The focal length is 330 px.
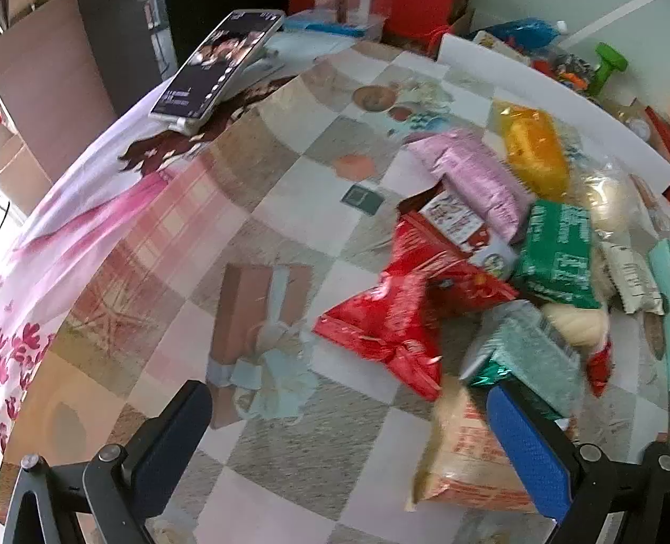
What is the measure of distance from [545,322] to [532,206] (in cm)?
8.3

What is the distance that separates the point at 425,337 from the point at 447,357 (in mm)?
47

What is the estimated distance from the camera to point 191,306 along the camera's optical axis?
0.166 metres

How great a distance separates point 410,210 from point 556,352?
11.5 centimetres

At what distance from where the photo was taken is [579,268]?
0.142 m

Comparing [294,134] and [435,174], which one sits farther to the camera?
[294,134]

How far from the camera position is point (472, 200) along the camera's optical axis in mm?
200

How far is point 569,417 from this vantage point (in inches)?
4.69

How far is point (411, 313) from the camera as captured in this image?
0.128 metres

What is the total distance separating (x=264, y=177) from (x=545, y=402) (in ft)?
0.697

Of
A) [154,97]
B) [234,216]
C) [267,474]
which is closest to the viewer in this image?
[267,474]

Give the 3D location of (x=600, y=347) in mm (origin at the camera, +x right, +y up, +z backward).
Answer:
(159, -43, -144)

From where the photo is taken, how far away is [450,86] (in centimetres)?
30.2

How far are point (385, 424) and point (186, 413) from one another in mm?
101

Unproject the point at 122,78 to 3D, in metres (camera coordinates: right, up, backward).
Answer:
(-0.437, 0.404, -0.473)

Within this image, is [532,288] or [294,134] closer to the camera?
[532,288]

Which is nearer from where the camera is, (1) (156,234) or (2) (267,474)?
(2) (267,474)

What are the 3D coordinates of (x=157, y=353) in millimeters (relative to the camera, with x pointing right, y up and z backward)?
(-94, -41, -149)

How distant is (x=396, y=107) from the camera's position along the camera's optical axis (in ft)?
0.899

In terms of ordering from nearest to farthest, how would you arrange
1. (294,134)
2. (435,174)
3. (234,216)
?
1. (234,216)
2. (435,174)
3. (294,134)

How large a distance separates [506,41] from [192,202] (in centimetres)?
59.2

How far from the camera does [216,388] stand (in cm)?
15.4

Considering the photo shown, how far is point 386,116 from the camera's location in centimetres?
26.6
